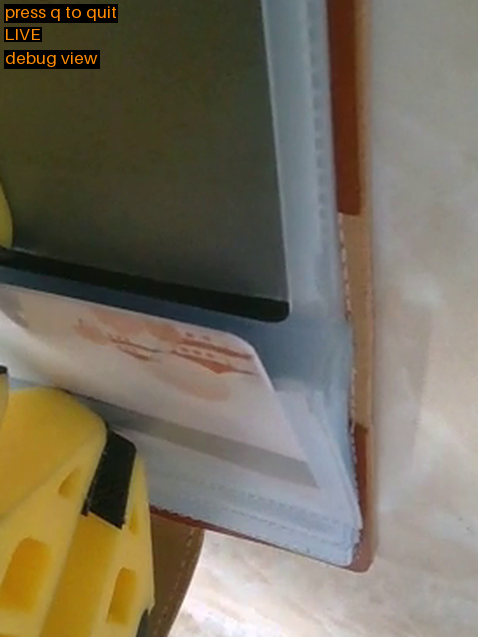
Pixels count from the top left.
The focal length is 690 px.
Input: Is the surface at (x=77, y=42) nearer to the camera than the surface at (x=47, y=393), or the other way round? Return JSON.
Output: {"answer": "surface at (x=77, y=42)"}
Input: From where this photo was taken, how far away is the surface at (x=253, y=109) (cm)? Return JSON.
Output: {"answer_cm": 6.3}
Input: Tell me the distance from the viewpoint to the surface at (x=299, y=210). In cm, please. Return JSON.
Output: {"answer_cm": 7.3}
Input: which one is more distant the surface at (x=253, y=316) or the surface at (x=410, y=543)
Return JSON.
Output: {"answer": "surface at (x=410, y=543)"}
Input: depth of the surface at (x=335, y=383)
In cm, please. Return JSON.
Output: {"answer_cm": 9.2}
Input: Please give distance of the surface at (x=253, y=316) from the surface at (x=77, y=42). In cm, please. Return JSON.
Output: {"answer_cm": 3.9}
